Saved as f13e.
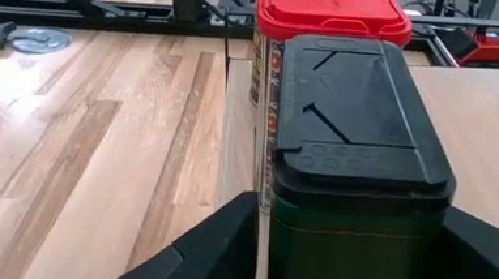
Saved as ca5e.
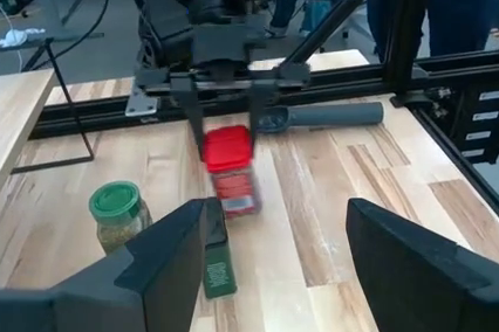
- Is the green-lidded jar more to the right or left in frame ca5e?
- left
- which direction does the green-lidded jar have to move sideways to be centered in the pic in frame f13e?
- left
